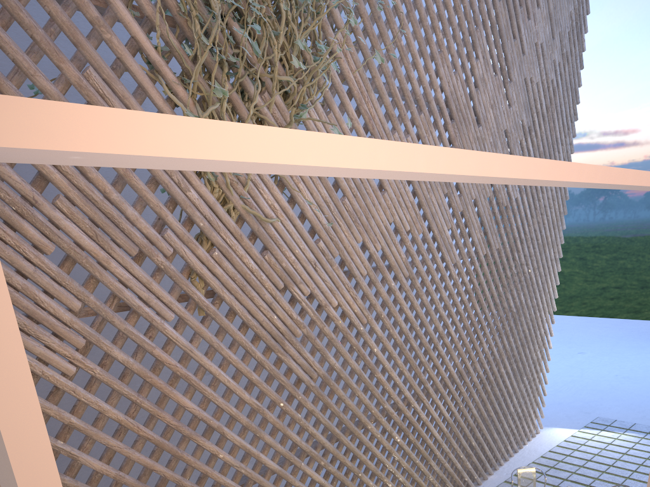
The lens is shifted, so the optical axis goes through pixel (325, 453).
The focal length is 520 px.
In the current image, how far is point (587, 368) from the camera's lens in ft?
23.5

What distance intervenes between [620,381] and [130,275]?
6.56 meters

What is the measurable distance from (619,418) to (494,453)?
197 cm

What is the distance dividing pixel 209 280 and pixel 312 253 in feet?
1.83

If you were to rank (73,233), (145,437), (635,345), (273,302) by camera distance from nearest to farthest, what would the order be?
(73,233)
(145,437)
(273,302)
(635,345)

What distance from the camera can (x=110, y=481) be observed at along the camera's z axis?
317 cm

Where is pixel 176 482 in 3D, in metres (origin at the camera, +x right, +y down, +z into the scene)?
(-0.51, 0.10, 1.80)

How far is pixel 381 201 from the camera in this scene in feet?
7.78

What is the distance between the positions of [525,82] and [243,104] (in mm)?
2529

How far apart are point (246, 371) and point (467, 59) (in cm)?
226

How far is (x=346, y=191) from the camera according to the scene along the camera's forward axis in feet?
7.13

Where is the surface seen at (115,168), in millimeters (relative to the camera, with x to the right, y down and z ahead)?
(-577, -783, 1437)

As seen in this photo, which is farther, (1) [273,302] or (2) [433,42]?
(2) [433,42]

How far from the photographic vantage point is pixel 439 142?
9.02ft

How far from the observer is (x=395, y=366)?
2868 mm

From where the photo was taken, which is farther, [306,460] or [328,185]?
[306,460]

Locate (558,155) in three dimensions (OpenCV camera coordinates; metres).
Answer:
(1.79, -2.28, 4.00)

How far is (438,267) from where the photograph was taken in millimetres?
2925

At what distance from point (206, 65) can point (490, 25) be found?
2115 mm

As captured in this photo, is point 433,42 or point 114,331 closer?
point 433,42

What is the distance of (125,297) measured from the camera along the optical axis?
152 centimetres

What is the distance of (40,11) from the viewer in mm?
2394

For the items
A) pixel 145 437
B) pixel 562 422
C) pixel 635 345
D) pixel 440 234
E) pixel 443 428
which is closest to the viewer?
pixel 145 437
